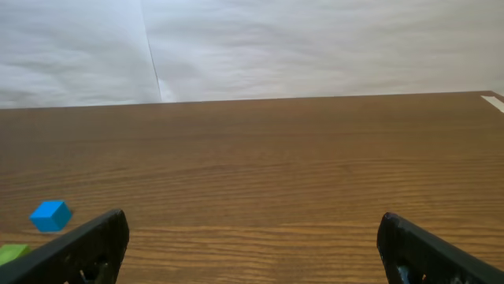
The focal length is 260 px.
Which side of the fingers is the small blue cube on, and how far over?
1. 24.2 cm to the right
2. 24.2 cm to the left
2
In the direction the gripper is pointing, how far off is the small blue cube?
1. 8.5 cm
2. 15.1 cm
3. 27.0 cm
2
